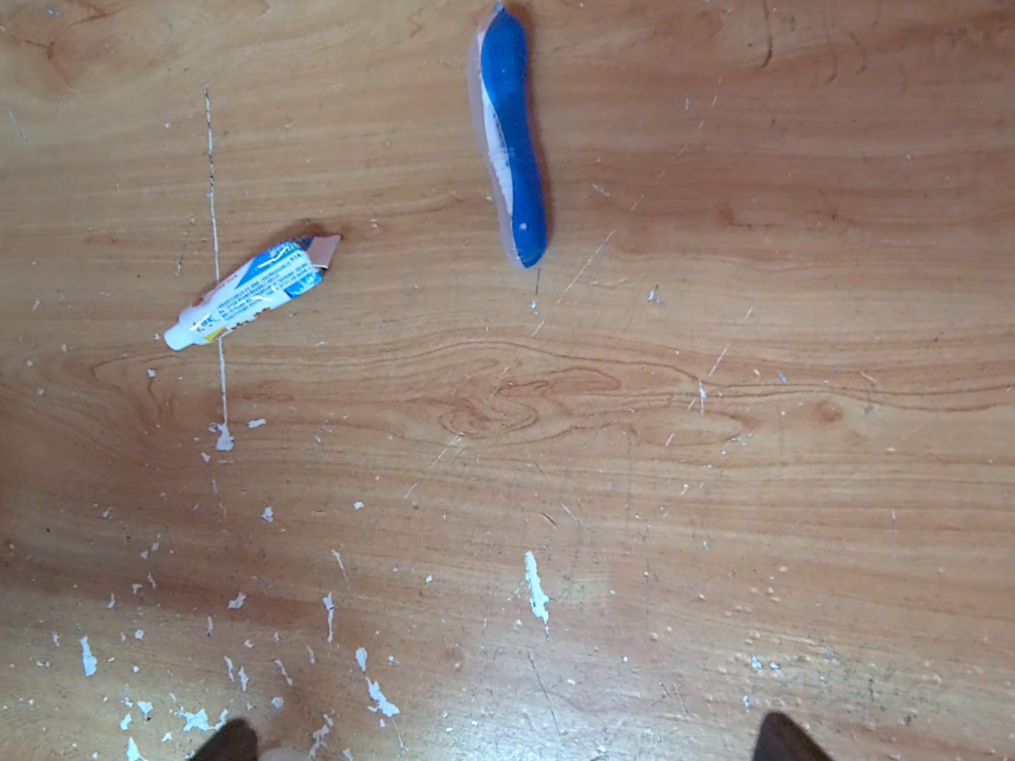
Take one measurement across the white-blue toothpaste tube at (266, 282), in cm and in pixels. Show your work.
True size ≈ 10.1 cm
Edges: (164, 341), (337, 242)
Size in the image = √((337 - 164)² + (341 - 242)²) = 199 px
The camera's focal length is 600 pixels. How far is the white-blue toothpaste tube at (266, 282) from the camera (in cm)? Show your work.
Distance = focal length · true size / size in the image = 600 · 10.1 / 199 = 30.5 cm
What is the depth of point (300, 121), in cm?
29.8
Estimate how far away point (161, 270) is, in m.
0.31
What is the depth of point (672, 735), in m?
0.25
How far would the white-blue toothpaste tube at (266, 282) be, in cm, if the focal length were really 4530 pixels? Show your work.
Distance = focal length · true size / size in the image = 4530 · 10.1 / 199 = 229.9 cm
